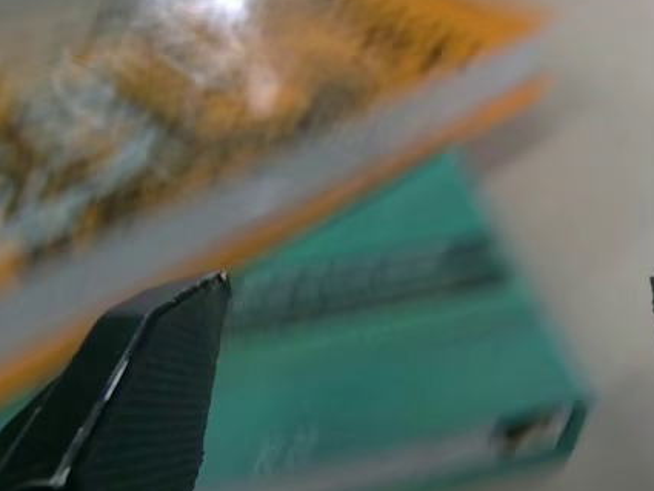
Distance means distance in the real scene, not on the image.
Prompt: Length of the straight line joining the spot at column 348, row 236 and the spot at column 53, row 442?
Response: Close to 127 millimetres.

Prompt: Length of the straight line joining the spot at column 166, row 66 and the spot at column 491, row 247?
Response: Close to 128 millimetres.

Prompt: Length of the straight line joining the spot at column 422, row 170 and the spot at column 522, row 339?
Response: Close to 76 millimetres.

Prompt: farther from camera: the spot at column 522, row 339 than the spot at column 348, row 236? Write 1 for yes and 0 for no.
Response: 0

